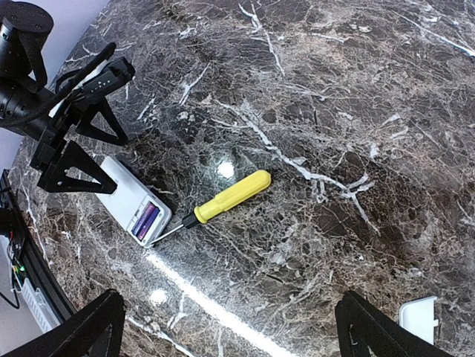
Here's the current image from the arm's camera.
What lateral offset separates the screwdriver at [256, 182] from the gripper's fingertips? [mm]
It comes to 23 millimetres right.

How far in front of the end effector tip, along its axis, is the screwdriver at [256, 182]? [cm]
Close to 15.1 centimetres.

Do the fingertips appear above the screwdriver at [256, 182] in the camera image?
No.

